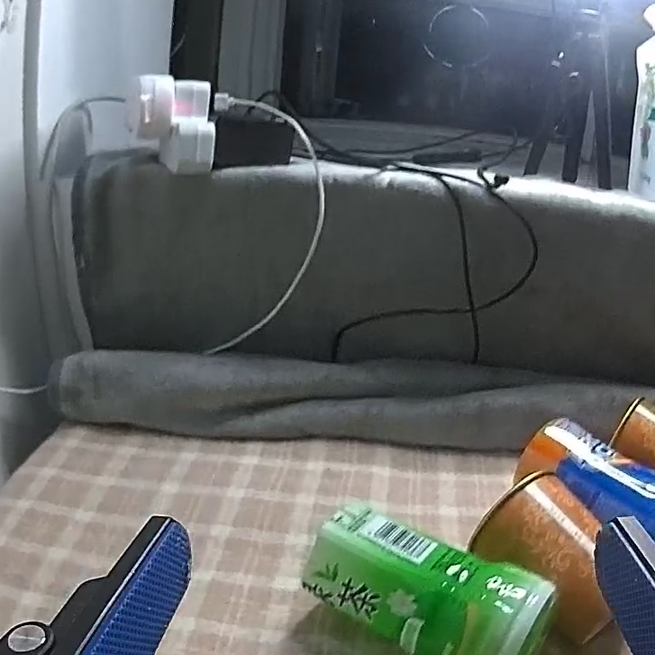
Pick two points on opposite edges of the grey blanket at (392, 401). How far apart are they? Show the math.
Actual size ≈ 6.4 cm
Endpoints: (391, 442), (395, 360)
Size in the image = sqrt((395 - 391)^2 + (442 - 360)^2) = 82 px
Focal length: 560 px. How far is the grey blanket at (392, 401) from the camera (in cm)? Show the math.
Depth = focal length * actual size / size in the image = 560 * 6.4 / 82 = 43.7 cm
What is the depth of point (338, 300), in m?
0.430
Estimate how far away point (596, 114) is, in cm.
45.1
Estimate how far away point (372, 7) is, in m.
0.982
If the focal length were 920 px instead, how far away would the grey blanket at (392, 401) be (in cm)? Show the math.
Depth = focal length * actual size / size in the image = 920 * 6.4 / 82 = 71.8 cm
